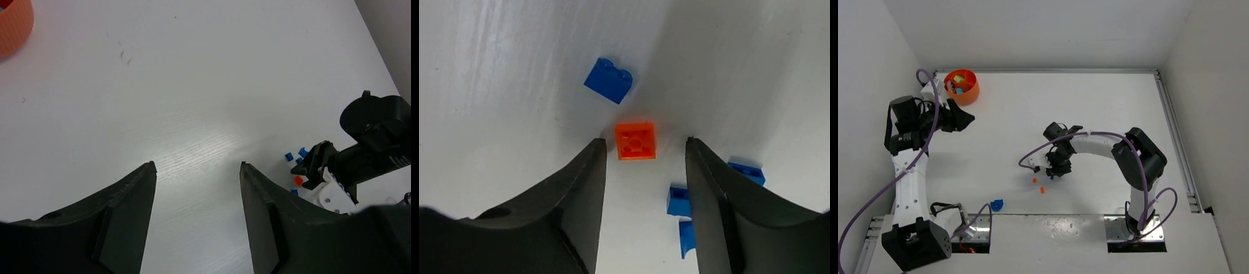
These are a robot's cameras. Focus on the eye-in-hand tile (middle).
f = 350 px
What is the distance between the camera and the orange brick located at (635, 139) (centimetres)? Approximately 14.7 centimetres
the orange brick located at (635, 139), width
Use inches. Approximately 0.7 inches
